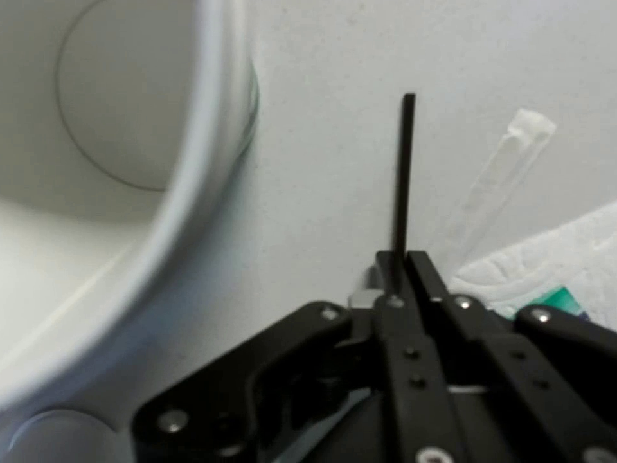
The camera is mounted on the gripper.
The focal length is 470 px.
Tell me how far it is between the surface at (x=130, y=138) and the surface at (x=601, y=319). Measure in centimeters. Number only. 18.1
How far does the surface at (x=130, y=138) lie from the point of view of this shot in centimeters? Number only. 15.8
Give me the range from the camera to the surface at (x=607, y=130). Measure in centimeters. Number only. 16.2
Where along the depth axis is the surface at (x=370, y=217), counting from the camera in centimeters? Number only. 17.1
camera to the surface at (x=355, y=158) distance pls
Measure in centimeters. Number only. 16.7
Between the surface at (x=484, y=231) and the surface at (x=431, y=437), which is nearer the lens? surface at (x=431, y=437)
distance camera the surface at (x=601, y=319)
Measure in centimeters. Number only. 17.4
